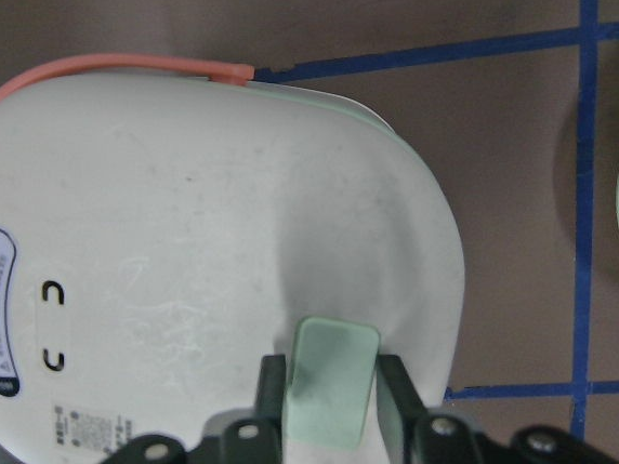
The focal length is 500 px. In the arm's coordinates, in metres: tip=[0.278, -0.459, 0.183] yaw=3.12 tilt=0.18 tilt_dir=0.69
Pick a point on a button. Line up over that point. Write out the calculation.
Button: pixel (330, 365)
Going straight down, the gripper lands at: (331, 387)
Offset right in the image ≈ 0.000 m
Offset up in the image ≈ 0.008 m
Image right, in the arm's axes = (cos(yaw), sin(yaw)) = (cos(3.12), sin(3.12)) = (-1.000, 0.022)
Image up, in the arm's axes = (-sin(yaw), cos(yaw)) = (-0.022, -1.000)
Move = offset right × image right + offset up × image up = 0.000 × (-1.000, 0.022) + 0.008 × (-0.022, -1.000) = (0.000, -0.008) m
Target = tip + move = (0.278, -0.459) + (0.000, -0.008) = (0.278, -0.467) m
Length of the move = √(0.000² + (-0.008)²) = 0.008 m
Lined up before the move (within 0.02 m)? 0.008 < 0.02, so yes
